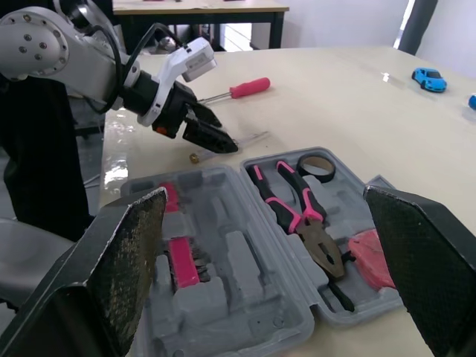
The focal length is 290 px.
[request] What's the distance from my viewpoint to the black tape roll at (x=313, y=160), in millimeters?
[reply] That's 340 millimeters.
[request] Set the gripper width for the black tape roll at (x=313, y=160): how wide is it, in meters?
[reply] I'd estimate 0.042 meters.
